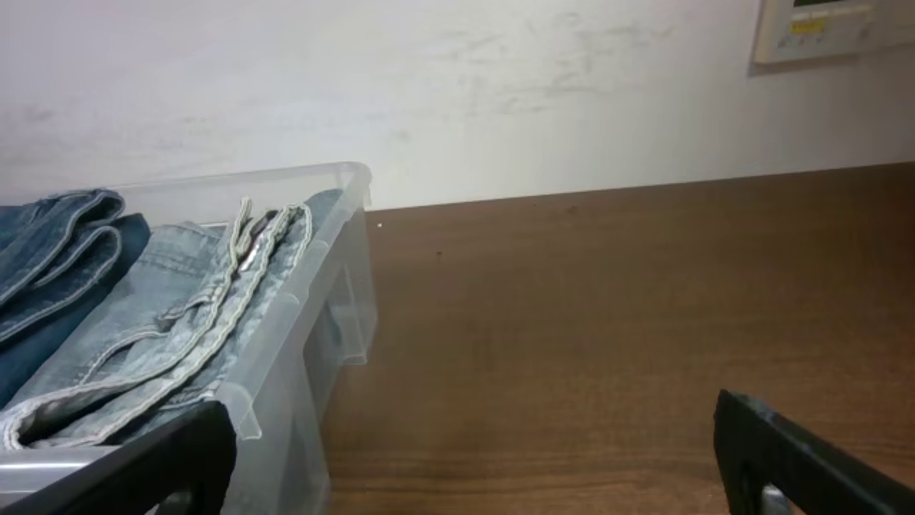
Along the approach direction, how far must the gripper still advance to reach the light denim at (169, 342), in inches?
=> 4.9
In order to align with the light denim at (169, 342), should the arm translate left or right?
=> left
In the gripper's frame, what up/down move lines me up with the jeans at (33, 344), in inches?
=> down 3.5
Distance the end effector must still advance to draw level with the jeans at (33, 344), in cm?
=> 15.3
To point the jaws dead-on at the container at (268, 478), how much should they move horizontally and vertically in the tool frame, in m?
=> left 0.081, down 0.101
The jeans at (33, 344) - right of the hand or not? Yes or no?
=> No.
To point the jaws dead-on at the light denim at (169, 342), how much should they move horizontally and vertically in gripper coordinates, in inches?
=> left 5.8, down 2.6
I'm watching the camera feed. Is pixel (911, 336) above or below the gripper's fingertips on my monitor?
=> Above.
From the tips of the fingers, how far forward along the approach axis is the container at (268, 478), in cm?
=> 7.0
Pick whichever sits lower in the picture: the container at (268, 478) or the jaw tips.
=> The container at (268, 478).
